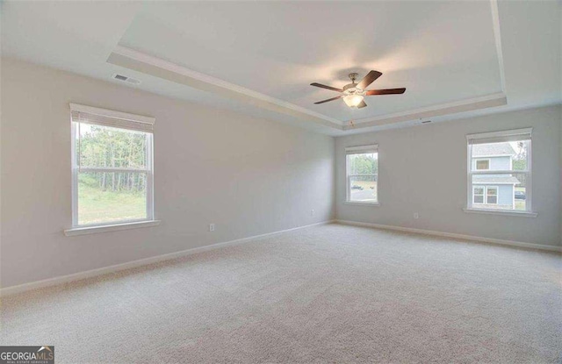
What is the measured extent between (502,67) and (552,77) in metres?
0.83

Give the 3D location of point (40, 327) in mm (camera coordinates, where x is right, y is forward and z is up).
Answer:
(-1966, 2100, -1193)

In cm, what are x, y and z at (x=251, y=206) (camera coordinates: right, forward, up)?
(-59, 512, -49)

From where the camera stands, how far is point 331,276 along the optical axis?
127 inches

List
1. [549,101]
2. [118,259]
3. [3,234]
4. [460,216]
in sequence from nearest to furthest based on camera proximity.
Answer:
[3,234] → [118,259] → [549,101] → [460,216]

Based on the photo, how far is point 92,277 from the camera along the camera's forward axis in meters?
3.16

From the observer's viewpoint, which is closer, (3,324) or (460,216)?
(3,324)

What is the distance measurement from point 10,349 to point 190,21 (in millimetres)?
2962

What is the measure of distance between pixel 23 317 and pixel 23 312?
0.13m

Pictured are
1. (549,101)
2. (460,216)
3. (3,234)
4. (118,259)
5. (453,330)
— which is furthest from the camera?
(460,216)

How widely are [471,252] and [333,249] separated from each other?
226 cm

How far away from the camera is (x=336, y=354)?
5.86 ft

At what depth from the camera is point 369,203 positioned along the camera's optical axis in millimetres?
6648

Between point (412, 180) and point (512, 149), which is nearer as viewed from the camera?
point (512, 149)

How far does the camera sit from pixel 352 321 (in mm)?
2201

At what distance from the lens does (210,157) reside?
4.44 meters

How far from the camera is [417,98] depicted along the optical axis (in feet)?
15.0

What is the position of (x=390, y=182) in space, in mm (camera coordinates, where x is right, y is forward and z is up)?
(2695, 6324, 0)

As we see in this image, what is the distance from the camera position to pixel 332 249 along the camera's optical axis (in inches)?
176

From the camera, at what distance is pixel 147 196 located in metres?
3.76

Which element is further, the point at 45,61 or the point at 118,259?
the point at 118,259

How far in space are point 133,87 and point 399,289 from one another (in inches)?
166

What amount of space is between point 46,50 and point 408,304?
172 inches
